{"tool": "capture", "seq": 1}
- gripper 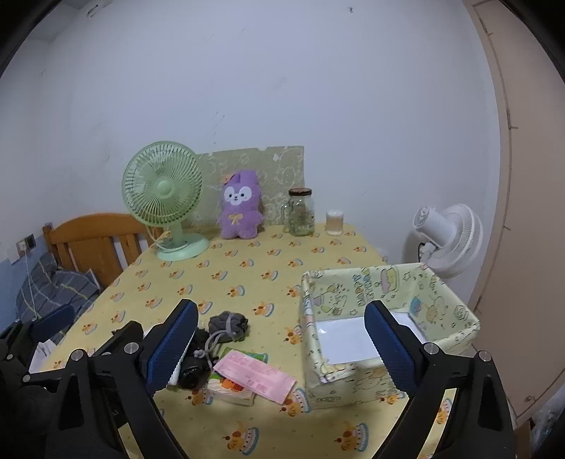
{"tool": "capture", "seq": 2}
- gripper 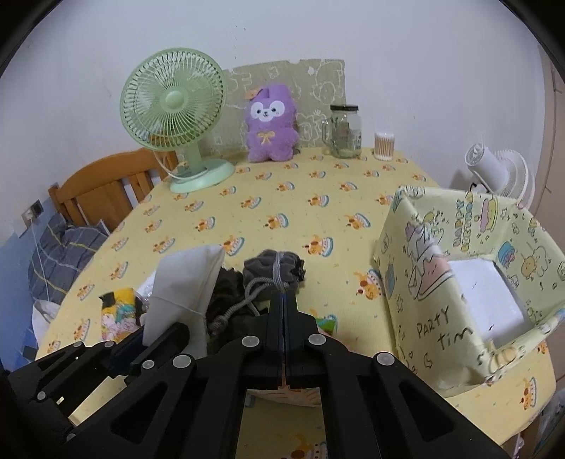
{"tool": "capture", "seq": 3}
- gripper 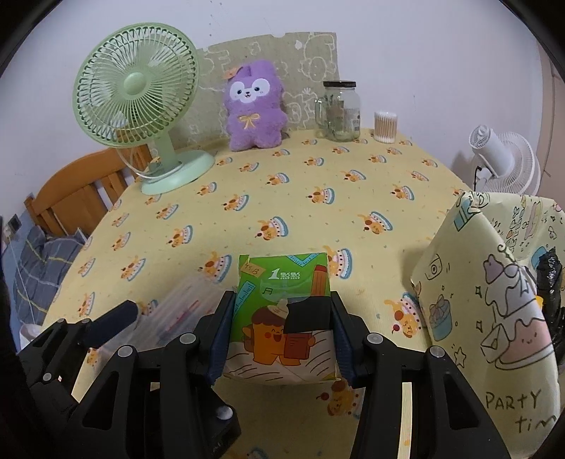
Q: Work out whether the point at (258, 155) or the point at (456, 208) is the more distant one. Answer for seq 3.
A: The point at (258, 155)
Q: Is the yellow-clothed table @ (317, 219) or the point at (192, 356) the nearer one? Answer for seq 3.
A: The point at (192, 356)
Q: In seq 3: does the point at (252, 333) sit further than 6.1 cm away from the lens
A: Yes
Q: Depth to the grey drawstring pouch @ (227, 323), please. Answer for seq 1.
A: 28.8 cm
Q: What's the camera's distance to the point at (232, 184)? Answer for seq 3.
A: 33.5 cm
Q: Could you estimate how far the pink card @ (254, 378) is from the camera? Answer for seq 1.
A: 20.9 cm
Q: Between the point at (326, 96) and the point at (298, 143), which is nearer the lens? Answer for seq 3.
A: The point at (326, 96)
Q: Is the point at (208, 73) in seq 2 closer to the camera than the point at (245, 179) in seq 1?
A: Yes
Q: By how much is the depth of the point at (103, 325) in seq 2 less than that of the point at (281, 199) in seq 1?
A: 59.6 cm
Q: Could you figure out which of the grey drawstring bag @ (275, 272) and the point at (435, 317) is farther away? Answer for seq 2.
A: The grey drawstring bag @ (275, 272)
